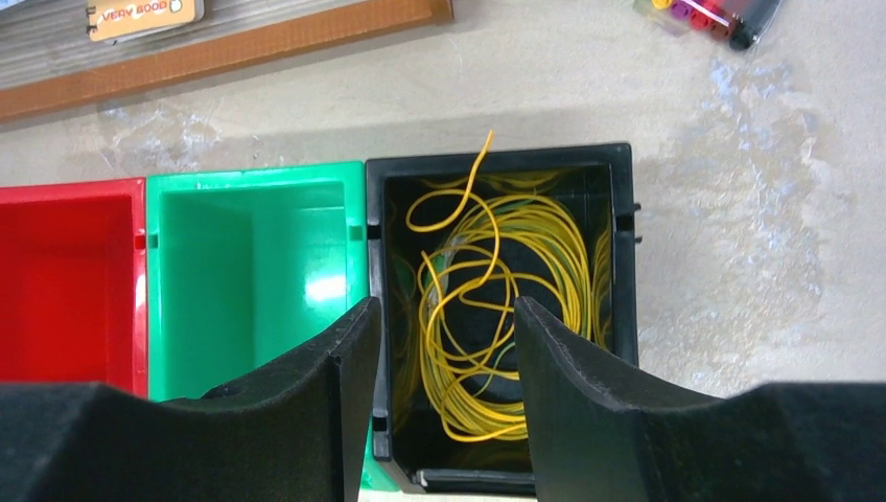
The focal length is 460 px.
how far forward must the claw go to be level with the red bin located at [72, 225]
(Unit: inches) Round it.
4 in.
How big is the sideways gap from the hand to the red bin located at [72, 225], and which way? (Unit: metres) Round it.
It comes to 0.23 m left.
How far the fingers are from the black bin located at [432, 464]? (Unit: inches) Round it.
It's 5 in.
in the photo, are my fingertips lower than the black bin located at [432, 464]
No.
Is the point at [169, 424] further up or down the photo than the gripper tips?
In the photo, the point at [169, 424] appears further down.
